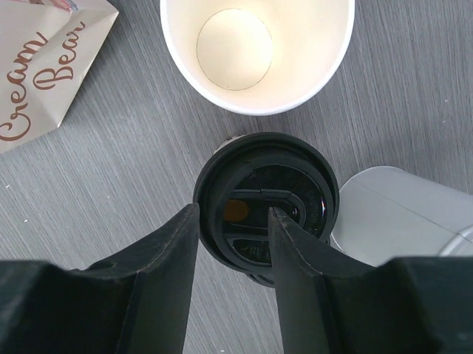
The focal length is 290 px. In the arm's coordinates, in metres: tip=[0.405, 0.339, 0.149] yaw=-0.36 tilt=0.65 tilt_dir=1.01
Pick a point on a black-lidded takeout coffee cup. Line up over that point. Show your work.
Black-lidded takeout coffee cup: pixel (256, 172)
Spot straight below the gripper: (230, 206)
Gap right in the picture ≈ 0.013 m
Gap up in the picture ≈ 0.020 m
Picture right, in the arm's axes = (cos(yaw), sin(yaw)) = (cos(-0.36), sin(-0.36)) = (0.936, -0.352)
Picture up, in the arm's axes = (-sin(yaw), cos(yaw)) = (0.352, 0.936)
Move = gap right · picture right + gap up · picture up = 0.013 · (0.936, -0.352) + 0.020 · (0.352, 0.936) = (0.019, 0.014) m
New position = tip + move = (0.405, 0.339) + (0.019, 0.014) = (0.424, 0.353) m
Distance to move = √(0.019² + 0.014²) = 0.024 m
Lined up before the move (within 0.02 m)? 0.024 ≥ 0.02, so no
